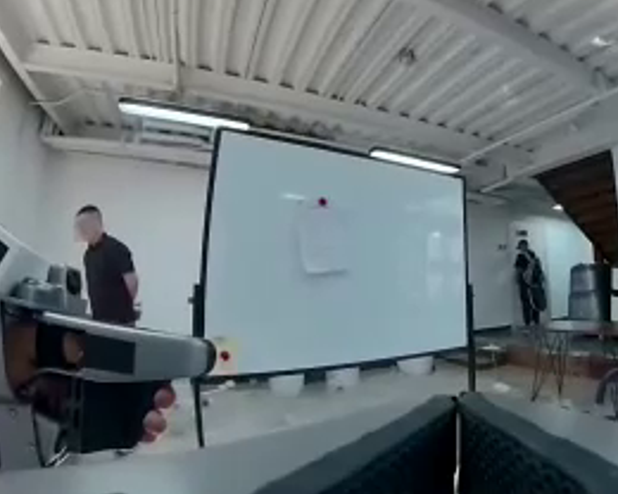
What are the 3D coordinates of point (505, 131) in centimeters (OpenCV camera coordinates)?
(220.7, -137.1, 359.8)

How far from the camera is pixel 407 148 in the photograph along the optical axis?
177.55 inches

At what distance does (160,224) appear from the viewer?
4.59m

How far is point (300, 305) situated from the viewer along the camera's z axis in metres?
1.45

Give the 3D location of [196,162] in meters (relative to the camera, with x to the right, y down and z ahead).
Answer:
(-1.416, -1.001, 4.598)

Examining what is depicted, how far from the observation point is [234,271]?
1.39 m

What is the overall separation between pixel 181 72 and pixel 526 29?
9.473 feet

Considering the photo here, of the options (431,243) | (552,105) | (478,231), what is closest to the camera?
(431,243)

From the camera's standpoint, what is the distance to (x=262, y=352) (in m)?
1.39

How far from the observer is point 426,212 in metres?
1.69

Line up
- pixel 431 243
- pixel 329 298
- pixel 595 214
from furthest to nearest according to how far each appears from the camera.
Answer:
pixel 595 214
pixel 431 243
pixel 329 298

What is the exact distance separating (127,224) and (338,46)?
3289mm

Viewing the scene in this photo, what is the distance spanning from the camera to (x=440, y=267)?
167.8cm

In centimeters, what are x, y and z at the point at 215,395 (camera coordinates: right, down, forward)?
(-108.1, 159.3, 404.3)

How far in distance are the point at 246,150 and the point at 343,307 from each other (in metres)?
0.73

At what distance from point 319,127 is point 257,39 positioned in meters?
1.61

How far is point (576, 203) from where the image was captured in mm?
4258

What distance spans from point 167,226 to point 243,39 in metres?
2.60

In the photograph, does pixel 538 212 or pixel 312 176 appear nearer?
pixel 312 176

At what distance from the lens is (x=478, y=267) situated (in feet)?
17.51

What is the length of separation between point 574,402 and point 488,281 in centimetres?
297.9

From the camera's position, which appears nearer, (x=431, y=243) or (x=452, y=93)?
(x=431, y=243)

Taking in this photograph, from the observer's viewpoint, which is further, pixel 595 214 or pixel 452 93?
pixel 595 214
